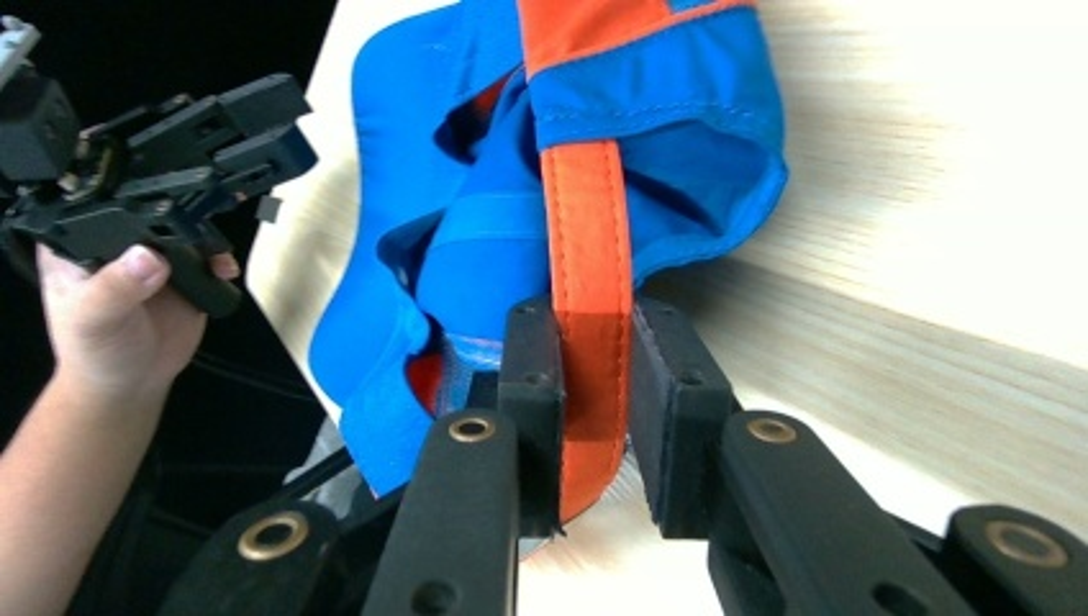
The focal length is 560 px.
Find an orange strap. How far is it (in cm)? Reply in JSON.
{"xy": [578, 165], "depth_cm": 10.1}
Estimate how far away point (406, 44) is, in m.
0.23
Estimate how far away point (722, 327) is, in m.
0.14
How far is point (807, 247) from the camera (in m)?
0.13
